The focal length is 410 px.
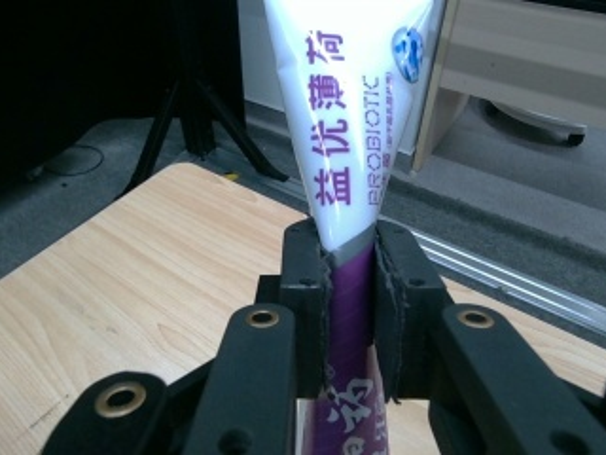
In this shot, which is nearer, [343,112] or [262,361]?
[262,361]

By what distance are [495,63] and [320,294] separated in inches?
49.34

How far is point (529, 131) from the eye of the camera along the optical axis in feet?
5.355

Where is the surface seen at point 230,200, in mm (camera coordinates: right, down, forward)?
(-81, -31, 464)

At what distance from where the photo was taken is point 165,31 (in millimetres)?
1225

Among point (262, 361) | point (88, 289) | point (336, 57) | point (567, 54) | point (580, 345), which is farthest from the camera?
point (567, 54)

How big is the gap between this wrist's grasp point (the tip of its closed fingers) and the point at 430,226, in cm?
122.7

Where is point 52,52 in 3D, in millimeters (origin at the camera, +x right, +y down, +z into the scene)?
(-753, -527, 1237)

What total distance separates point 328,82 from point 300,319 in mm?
48

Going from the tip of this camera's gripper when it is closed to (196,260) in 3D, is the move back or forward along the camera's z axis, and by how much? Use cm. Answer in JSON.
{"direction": "forward", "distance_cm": 28.9}

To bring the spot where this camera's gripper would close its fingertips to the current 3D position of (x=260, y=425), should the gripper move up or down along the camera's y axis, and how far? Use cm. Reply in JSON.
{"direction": "down", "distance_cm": 1.7}

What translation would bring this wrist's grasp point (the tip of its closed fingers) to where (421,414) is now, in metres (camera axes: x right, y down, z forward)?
(0.076, 0.129, 0.184)

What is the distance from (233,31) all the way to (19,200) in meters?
0.927

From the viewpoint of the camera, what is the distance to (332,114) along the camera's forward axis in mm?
86

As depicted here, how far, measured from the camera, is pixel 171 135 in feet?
5.478

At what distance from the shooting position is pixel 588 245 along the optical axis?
3.953 feet

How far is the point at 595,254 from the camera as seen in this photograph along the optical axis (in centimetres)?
117.8

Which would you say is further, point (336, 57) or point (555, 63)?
point (555, 63)

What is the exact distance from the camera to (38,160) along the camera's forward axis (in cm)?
137.4

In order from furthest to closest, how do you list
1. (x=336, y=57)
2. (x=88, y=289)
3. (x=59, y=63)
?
(x=59, y=63) > (x=88, y=289) > (x=336, y=57)

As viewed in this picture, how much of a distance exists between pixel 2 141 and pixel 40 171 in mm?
273

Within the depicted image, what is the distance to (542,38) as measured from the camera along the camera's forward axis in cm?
102.3

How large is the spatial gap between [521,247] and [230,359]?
4.329 ft

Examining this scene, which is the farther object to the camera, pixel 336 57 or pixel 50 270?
pixel 50 270

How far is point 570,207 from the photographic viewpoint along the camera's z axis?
1.317m

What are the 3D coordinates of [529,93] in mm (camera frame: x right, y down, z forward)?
(623, -367, 1117)

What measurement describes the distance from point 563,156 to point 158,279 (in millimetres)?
1613
